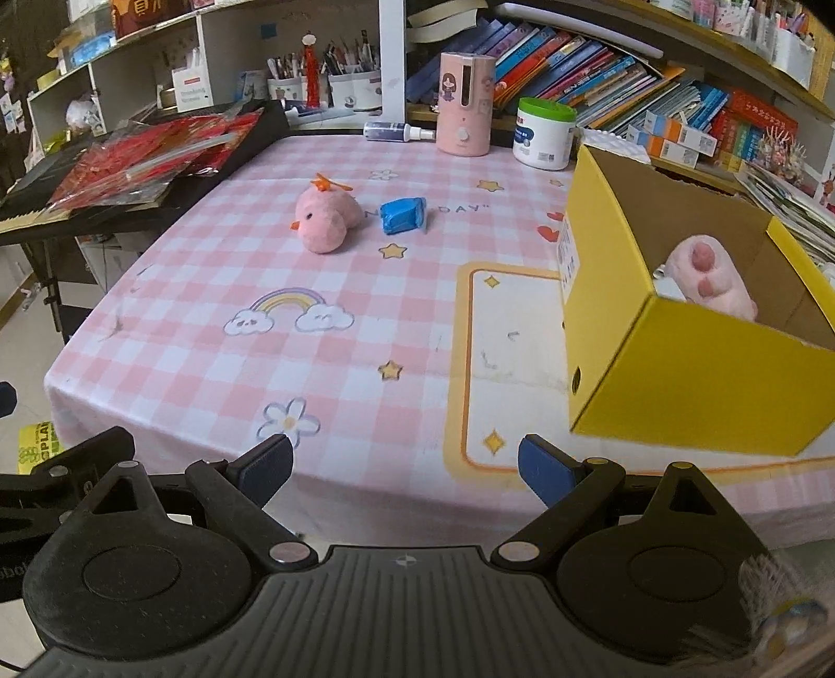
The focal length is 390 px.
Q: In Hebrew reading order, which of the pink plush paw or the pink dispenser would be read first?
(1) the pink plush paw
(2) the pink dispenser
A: (1)
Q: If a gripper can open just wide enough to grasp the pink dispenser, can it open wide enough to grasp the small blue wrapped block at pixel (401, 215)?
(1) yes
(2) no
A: (1)
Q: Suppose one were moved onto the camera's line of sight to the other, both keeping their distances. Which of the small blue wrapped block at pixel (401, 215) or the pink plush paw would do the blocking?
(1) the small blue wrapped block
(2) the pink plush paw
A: (2)
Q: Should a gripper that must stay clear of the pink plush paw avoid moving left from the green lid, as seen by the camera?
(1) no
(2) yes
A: (1)
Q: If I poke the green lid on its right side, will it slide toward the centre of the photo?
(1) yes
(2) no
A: (1)
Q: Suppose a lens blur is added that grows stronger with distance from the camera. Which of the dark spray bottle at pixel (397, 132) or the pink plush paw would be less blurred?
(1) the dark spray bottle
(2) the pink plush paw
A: (2)
